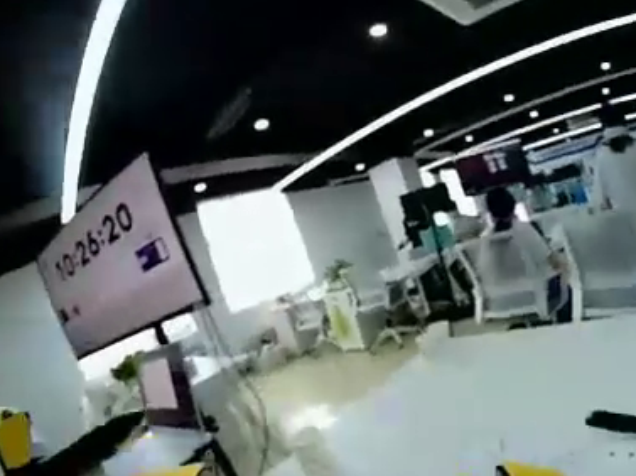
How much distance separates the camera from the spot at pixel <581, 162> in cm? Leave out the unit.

454

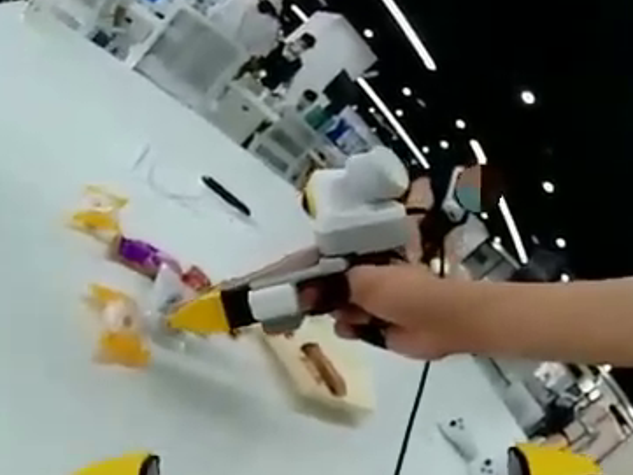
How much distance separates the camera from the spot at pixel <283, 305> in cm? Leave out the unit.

25

